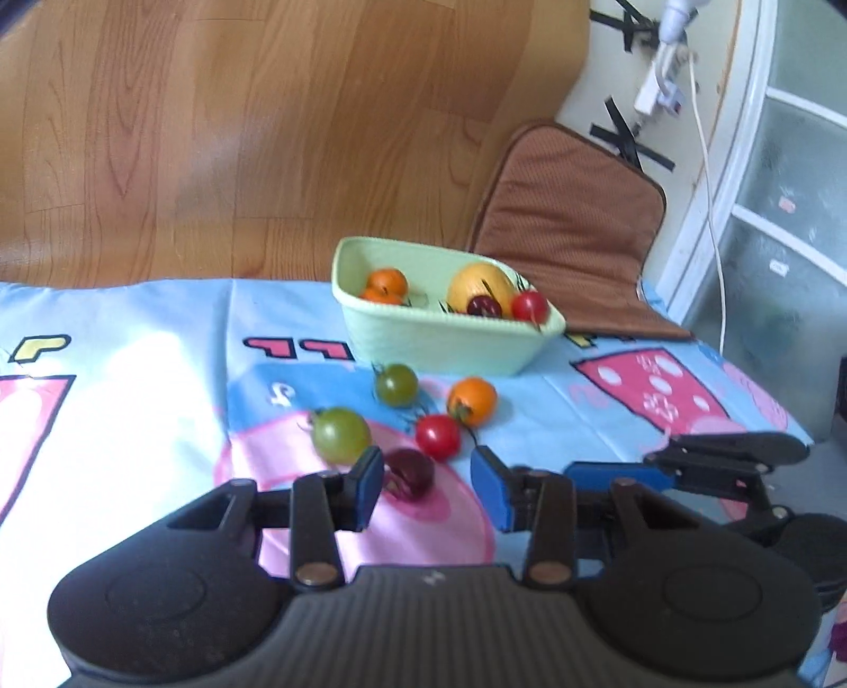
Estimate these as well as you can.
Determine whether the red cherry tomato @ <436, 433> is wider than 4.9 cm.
No.

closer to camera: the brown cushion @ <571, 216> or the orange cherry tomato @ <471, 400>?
The orange cherry tomato.

